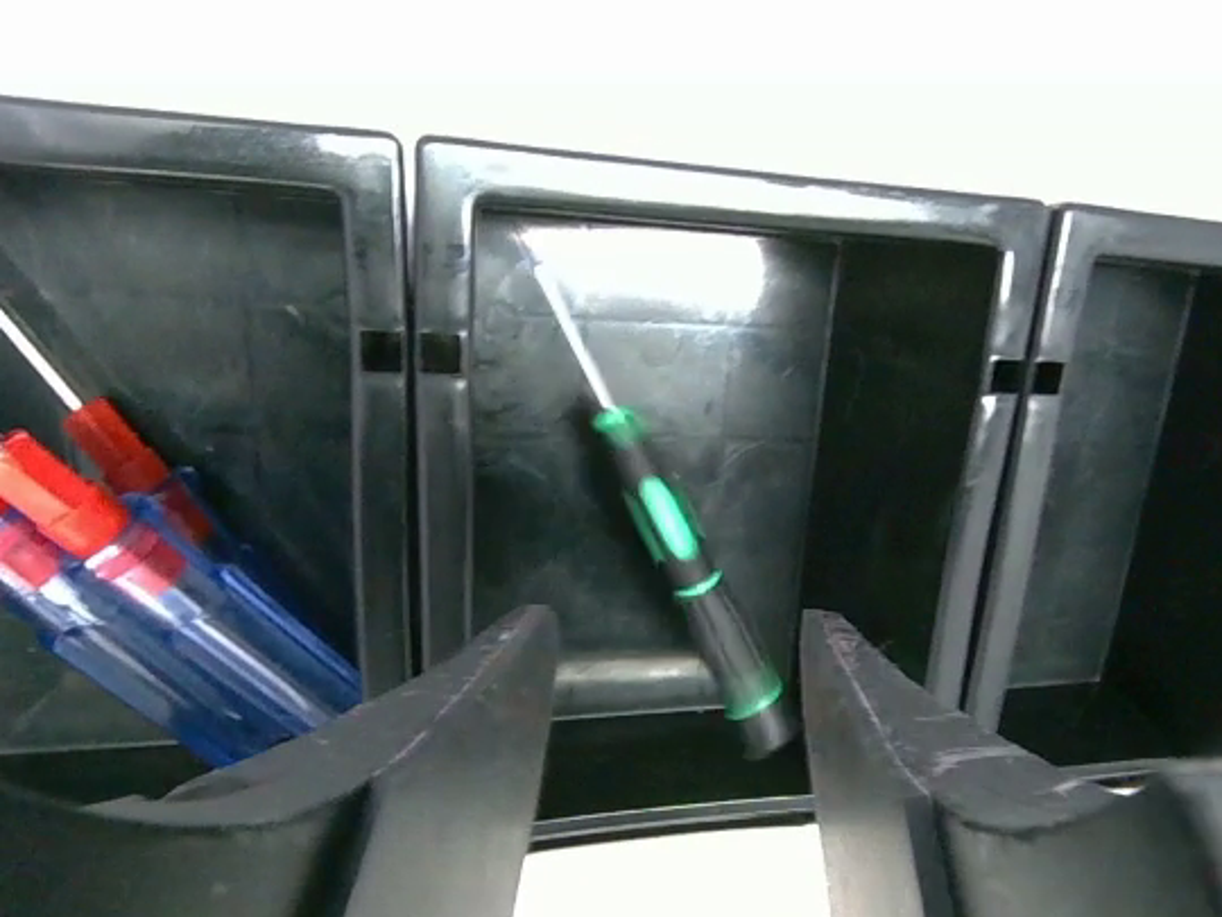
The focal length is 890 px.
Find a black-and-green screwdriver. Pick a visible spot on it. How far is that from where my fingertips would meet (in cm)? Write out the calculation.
Where the fingertips would meet: pixel (675, 631), depth ≈ 14.9 cm
Black-and-green screwdriver: pixel (752, 687), depth ≈ 25.3 cm
Ahead = object depth − fingertip depth = 25.3 − 14.9 = 10.4 cm
Right of the fingertips ≈ 1.8 cm
Down from the fingertips ≈ 2.7 cm
Straight-line distance = √(ahead² + right² + down²) = √(10.4² + 1.8² + 2.7²) = 10.9 cm
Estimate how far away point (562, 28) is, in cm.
20.9
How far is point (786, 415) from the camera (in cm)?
25.5
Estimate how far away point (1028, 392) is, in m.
0.18
